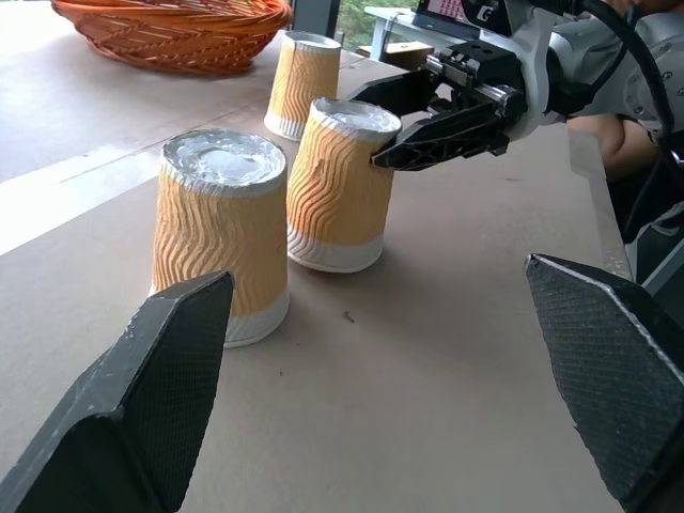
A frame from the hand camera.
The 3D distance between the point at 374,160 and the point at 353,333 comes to 9 cm.
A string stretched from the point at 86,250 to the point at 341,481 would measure 18 cm.
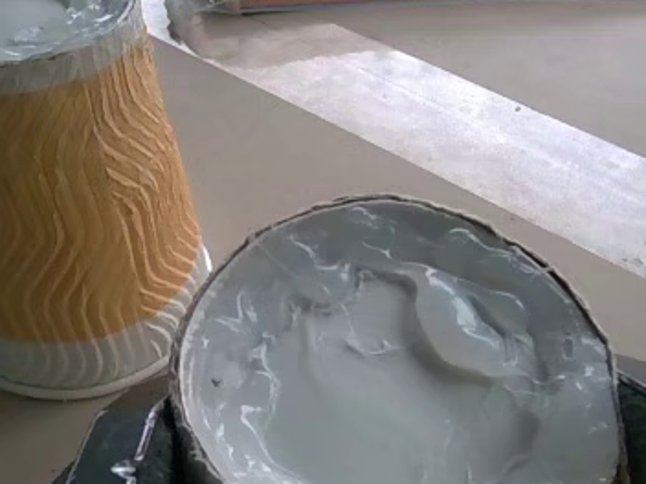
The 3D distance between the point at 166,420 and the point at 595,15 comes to 31 cm.
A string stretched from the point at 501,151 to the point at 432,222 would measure 16 cm.
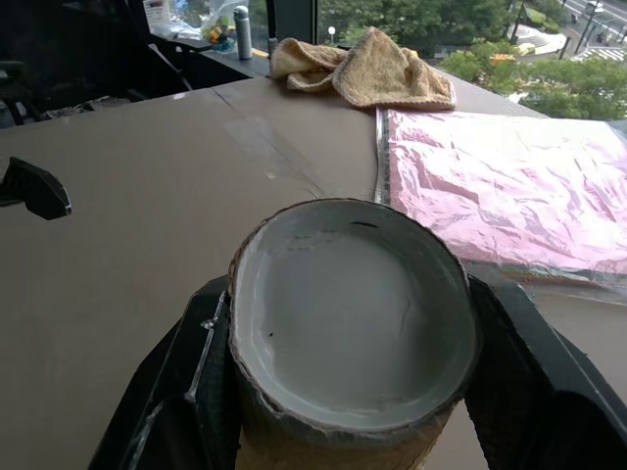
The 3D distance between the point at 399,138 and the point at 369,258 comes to 40 cm.
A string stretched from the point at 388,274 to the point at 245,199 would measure 33 cm.
